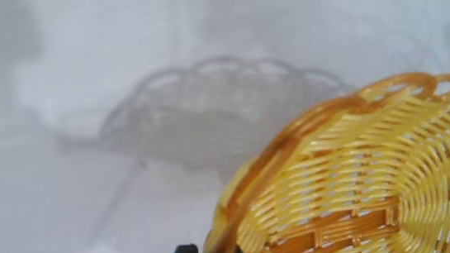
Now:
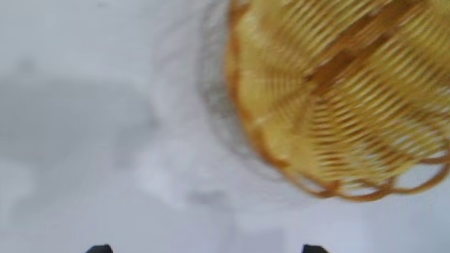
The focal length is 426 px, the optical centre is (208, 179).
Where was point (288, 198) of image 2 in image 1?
out of view
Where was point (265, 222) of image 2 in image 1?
out of view
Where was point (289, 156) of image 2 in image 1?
out of view
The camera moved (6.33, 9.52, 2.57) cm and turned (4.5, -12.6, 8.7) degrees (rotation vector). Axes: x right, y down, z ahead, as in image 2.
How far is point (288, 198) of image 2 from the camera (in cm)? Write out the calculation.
Same point in image 1: out of view, so can't triangulate
Depth by eye ≈ 23.3 cm
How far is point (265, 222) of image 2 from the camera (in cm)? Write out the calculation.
Same point in image 1: out of view, so can't triangulate
Depth by eye ≈ 23.2 cm
